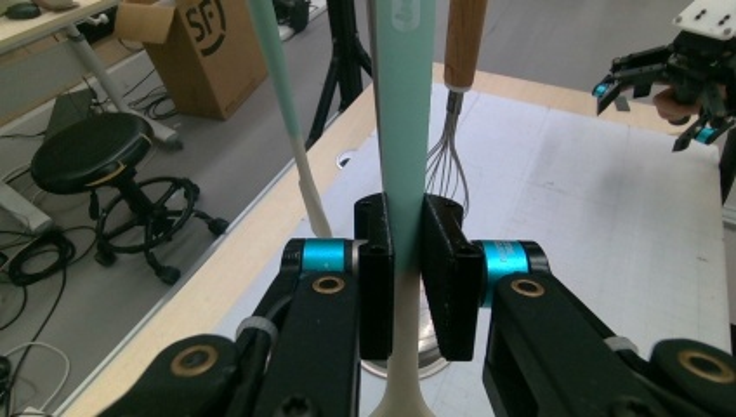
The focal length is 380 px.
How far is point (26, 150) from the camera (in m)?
1.76
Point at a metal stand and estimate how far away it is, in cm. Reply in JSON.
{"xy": [351, 58], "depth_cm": 152.8}
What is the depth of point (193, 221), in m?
1.39
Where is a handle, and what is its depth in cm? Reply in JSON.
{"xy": [466, 18], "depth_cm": 19.4}
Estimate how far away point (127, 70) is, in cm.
216.3
